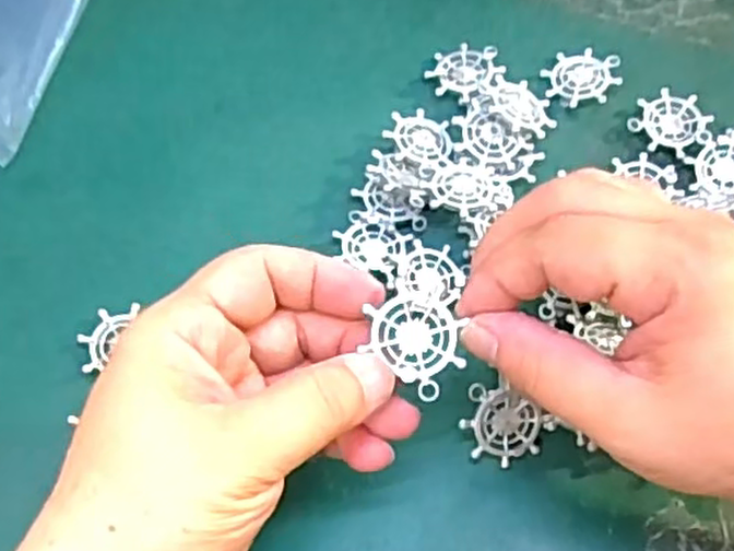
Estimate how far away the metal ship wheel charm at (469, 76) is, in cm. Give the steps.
Endpoints: (436, 94), (495, 48)
True size ≈ 3.3 cm
Size in the image = √((495 - 436)² + (94 - 48)²) = 75 px
Focal length ≈ 800 px
Depth = focal length × true size / size in the image = 800 × 3.3 / 75 = 35.2 cm
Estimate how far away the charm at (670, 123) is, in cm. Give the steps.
Endpoints: (628, 118), (709, 138)
True size ≈ 3.6 cm
Size in the image = √((709 - 628)² + (138 - 118)²) = 83 px
Depth = focal length × true size / size in the image = 800 × 3.6 / 83 = 34.7 cm
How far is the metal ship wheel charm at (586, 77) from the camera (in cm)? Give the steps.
Endpoints: (541, 76), (621, 77)
True size ≈ 3.5 cm
Size in the image = √((621 - 541)² + (77 - 76)²) = 80 px
Depth = focal length × true size / size in the image = 800 × 3.5 / 80 = 35.0 cm
